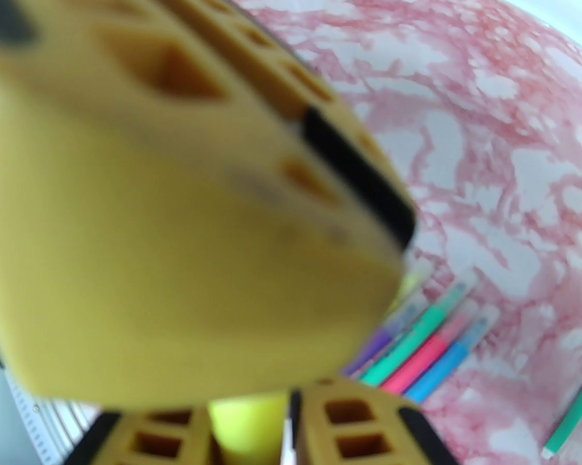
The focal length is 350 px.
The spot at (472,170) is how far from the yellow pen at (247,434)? Approx. 0.266 metres
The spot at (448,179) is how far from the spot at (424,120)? Approx. 0.062 metres
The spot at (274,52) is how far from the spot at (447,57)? Approx. 0.328 metres
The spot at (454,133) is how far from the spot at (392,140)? Approx. 0.058 metres
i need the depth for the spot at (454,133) Approx. 0.268 metres
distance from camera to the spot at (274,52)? Approx. 0.056 metres
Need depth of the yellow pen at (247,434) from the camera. Approx. 0.057 metres
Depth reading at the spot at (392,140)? Approx. 0.283 metres
